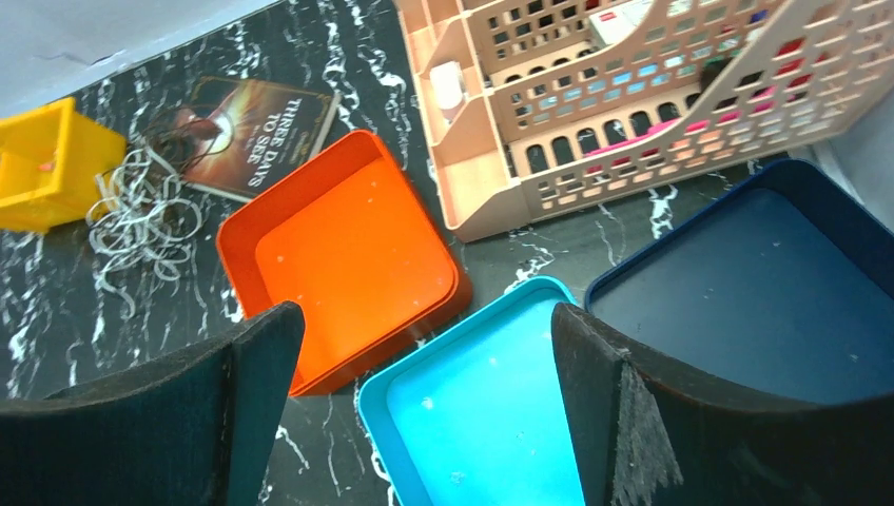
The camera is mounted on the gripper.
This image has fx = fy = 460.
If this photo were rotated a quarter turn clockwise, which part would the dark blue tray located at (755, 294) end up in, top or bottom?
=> bottom
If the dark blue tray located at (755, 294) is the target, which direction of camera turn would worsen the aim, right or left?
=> left
